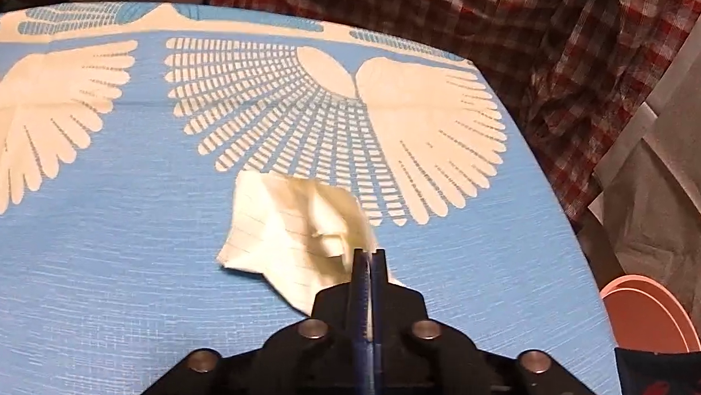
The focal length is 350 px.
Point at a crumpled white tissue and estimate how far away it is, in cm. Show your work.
Location: (296, 233)
Opposite edges: (267, 281), (323, 182)
Span in pixels = √((323 − 267)² + (281 − 182)²) = 114 px
Real span ≈ 5.1 cm
Depth = focal length × real span ÷ span in pixels = 350 × 5.1 ÷ 114 = 15.7 cm
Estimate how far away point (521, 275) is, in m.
0.18
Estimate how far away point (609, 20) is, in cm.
33.0
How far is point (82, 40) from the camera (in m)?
0.19
